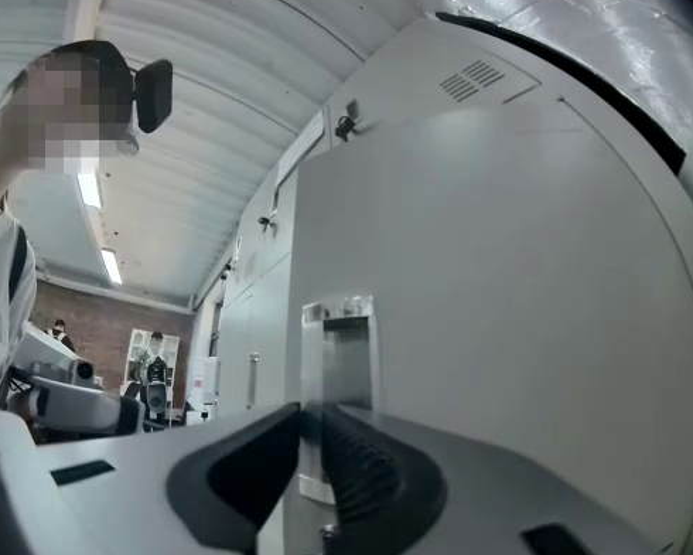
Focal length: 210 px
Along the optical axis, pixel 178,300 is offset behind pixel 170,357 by 486 mm.
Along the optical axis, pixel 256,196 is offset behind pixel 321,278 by 605 mm.
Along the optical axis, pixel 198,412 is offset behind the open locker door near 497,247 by 1080 mm.
